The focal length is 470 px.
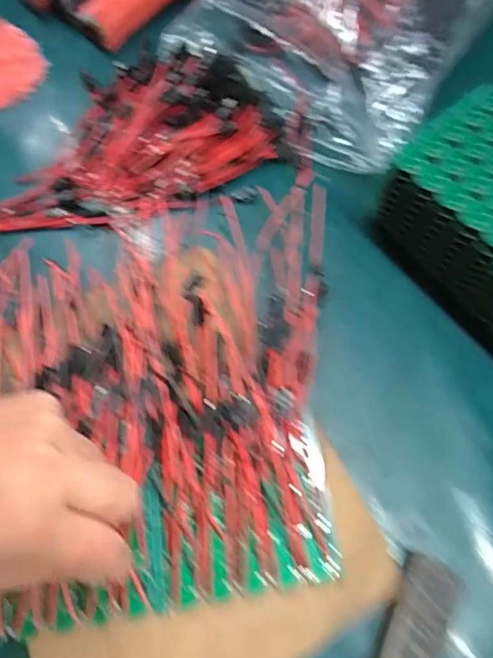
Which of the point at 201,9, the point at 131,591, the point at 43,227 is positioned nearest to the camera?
the point at 131,591

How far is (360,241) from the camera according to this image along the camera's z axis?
385 mm

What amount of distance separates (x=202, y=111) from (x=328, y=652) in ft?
1.21

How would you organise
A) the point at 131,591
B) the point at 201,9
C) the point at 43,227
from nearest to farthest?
the point at 131,591, the point at 43,227, the point at 201,9

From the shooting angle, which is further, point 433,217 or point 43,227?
point 43,227

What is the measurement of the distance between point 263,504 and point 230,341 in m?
0.10

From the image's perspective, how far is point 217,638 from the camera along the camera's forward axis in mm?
272

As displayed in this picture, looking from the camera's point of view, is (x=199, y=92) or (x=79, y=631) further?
(x=199, y=92)

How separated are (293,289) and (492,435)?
0.16m

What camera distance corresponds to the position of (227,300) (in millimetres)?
296

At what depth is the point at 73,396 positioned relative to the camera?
284 millimetres

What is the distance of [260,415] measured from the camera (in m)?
0.28

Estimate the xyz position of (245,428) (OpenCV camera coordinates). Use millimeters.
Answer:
(-1, 57, 281)

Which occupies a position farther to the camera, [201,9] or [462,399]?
[201,9]

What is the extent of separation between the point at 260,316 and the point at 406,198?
13.4 centimetres

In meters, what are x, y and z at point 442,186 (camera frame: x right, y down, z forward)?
(0.126, -0.093, 0.299)

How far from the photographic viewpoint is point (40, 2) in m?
0.45

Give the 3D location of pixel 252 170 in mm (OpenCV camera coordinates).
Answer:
(5, -133, 383)

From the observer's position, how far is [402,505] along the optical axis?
303 mm

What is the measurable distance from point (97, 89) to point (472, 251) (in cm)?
32.4

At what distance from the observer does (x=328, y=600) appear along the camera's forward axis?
0.916 feet

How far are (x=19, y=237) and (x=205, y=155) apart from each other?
156mm

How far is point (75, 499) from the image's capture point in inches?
8.38
